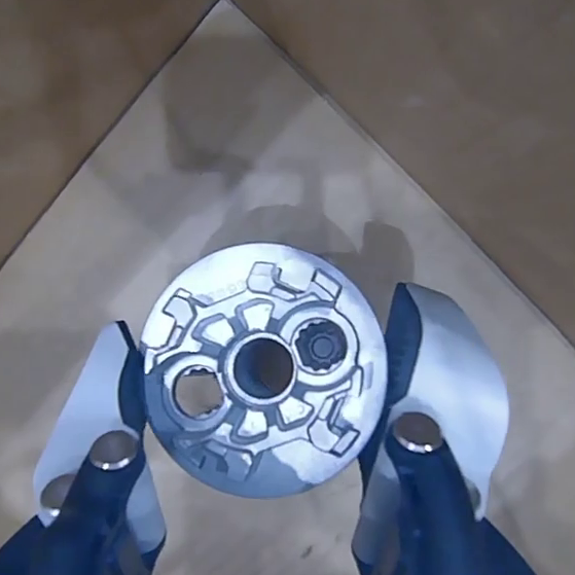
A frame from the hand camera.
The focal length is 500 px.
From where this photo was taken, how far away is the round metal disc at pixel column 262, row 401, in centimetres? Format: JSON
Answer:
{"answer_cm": 10.4}
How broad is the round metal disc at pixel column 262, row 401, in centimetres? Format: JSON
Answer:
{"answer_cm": 5.2}
